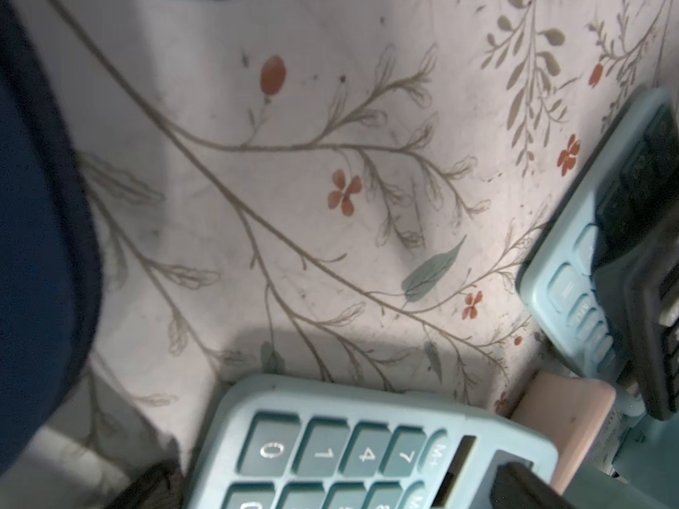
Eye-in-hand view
Query: Where is the blue calculator at (642,154) left-right relative to the gripper fingers, and how far? Give it in centimetres. Digits only. Positive means right.
Result: 14.9
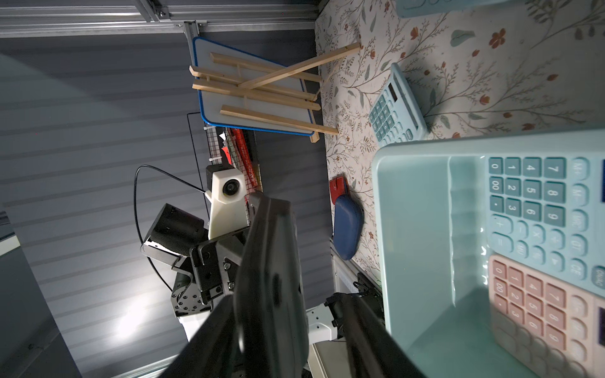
Query: Where is the calculator at (398,123) left-right relative to the gripper fingers, and how far? Give it in centimetres. Digits only. Count right as positive.
Result: 17.9
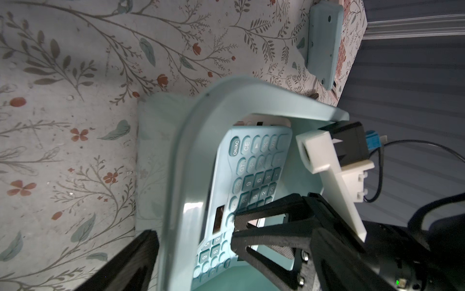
Query: Where is the calculator at (252,149) left-right relative to the gripper fingers, and how far? Give it in centimetres. Digits only. Positive means right.
Result: 2.1
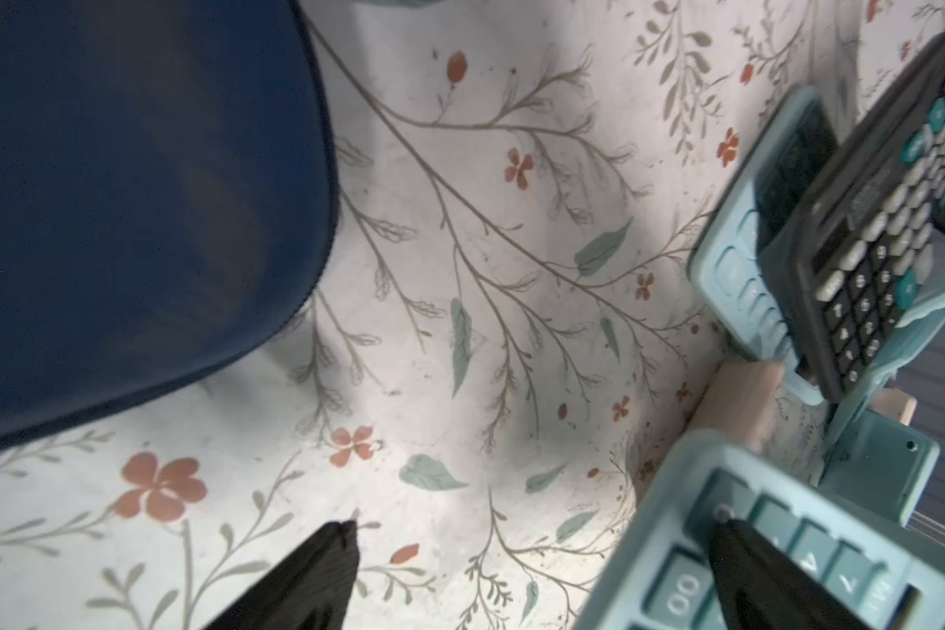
Query: Where is the black calculator at (908,179) left-right relative to the gripper fingers, and how far? Give it in centimetres. Digits only. Positive means right.
Result: 20.1
